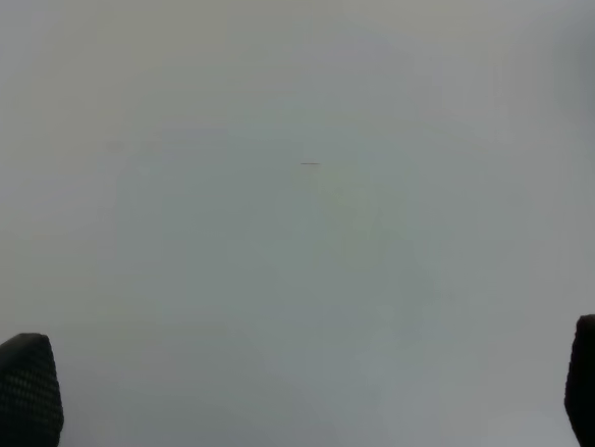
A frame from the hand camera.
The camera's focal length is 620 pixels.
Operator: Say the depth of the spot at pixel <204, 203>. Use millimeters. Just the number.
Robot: 433
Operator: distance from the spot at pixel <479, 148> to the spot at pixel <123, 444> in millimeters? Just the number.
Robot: 323
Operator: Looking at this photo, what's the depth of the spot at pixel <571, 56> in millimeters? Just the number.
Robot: 540
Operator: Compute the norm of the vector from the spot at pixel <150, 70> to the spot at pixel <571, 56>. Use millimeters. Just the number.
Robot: 355
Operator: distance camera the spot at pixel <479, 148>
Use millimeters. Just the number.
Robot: 476
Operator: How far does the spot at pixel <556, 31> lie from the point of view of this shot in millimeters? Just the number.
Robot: 555
